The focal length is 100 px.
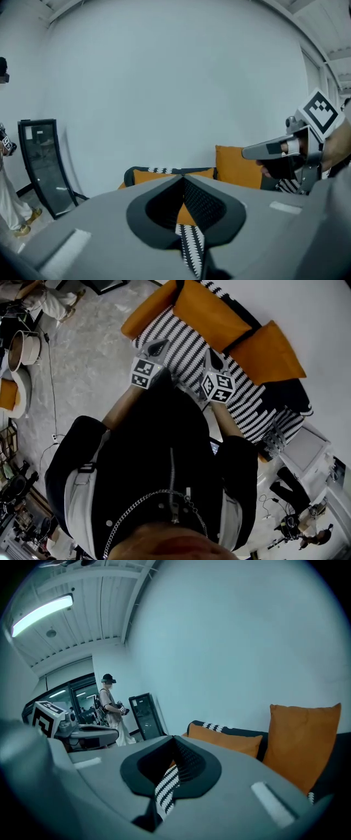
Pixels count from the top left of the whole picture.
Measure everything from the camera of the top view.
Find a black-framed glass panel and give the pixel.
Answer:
(44, 165)

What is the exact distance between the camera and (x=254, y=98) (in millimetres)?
612

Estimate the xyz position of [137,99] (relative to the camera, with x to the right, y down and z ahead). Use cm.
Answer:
(-27.8, -28.8, 65.9)

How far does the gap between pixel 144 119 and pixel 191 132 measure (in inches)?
13.91

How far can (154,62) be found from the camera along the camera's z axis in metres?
0.588

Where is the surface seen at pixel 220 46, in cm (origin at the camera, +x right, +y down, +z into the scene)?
(33.8, -73.8, 51.8)

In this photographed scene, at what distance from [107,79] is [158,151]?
711 millimetres

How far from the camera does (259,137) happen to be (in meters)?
0.694

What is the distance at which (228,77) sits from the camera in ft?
1.922

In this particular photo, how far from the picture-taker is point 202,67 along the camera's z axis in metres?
0.581

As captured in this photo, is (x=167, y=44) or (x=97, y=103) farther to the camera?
(x=97, y=103)

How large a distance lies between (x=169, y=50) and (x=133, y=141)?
0.747 meters

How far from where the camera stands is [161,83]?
24.64 inches

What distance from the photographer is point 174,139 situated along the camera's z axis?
28.36 inches

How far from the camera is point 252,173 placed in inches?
22.00

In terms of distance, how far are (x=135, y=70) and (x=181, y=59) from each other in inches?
13.84

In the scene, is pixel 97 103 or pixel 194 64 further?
pixel 97 103
